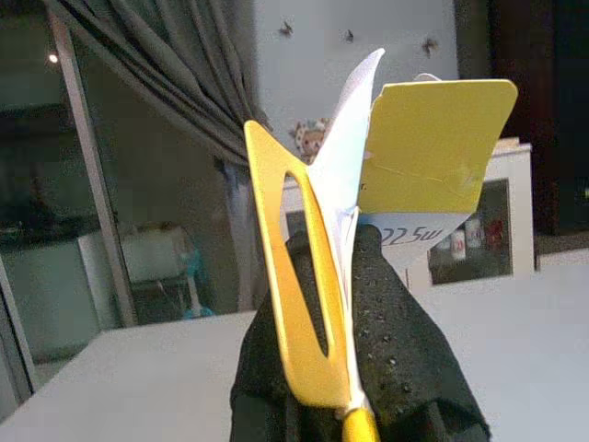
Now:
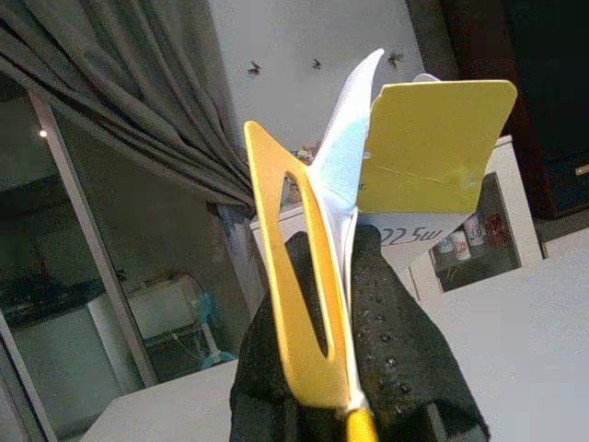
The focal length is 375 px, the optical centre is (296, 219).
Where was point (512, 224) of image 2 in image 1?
[512, 232]
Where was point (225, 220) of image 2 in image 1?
[229, 179]
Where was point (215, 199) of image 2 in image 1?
[223, 156]
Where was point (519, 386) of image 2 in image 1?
[507, 380]
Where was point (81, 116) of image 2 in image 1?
[100, 46]
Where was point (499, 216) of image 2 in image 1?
[501, 223]
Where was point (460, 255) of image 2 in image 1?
[456, 253]
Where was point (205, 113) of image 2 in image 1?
[228, 66]
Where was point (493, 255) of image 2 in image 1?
[488, 259]
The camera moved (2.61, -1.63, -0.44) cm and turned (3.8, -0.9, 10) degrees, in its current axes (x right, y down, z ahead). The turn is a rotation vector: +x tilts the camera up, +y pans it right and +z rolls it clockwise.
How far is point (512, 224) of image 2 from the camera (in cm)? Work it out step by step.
Match in image 1: (512, 232)
Lens distortion: small
Corrected for the turn = (512, 232) rotated by (-3.8, 0.9, -10) degrees = (521, 218)
Parallax in x = 521 - 512 = 9 px, too small to triangulate
Estimated depth ≈ 98.5 cm
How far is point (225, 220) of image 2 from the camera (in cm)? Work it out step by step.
Match in image 1: (229, 179)
Lens distortion: small
Corrected for the turn = (229, 179) rotated by (-3.8, 0.9, -10) degrees = (232, 216)
Parallax in x = 232 - 225 = 7 px, too small to triangulate
Estimated depth ≈ 130.4 cm
